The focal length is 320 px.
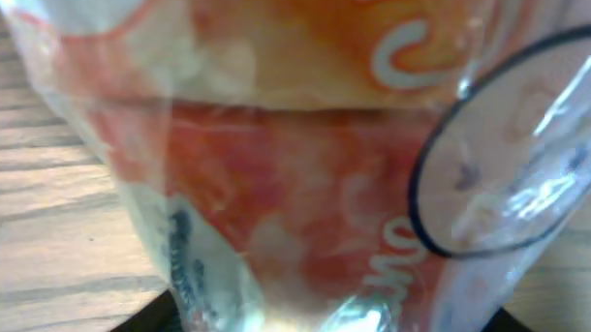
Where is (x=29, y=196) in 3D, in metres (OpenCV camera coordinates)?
(-0.092, 0.011, 0.109)

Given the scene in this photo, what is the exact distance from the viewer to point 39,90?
0.088 m

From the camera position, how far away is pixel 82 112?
91 mm

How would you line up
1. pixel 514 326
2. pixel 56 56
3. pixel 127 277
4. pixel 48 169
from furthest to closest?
pixel 127 277, pixel 48 169, pixel 56 56, pixel 514 326

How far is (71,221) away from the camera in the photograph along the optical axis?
0.379ft

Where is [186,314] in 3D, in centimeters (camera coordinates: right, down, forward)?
(-2.1, 2.8, 5.9)

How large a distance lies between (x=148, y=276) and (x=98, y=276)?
0.021m

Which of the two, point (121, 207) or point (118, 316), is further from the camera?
point (118, 316)

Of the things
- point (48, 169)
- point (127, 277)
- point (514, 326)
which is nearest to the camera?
point (514, 326)

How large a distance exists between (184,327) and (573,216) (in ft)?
0.490

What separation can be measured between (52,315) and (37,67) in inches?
4.80

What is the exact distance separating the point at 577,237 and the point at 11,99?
21.3 centimetres

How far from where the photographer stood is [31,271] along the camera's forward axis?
0.129 meters

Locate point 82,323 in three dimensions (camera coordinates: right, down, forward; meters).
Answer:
(-0.102, 0.076, 0.151)

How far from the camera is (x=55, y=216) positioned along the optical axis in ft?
0.373

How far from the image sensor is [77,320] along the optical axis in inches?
5.88

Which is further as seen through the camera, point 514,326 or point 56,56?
point 56,56

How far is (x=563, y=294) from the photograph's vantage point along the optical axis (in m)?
0.155

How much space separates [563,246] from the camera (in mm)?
135

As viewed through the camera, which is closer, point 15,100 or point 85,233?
point 15,100

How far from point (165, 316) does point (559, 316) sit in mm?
206

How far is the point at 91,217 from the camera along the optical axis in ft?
0.376
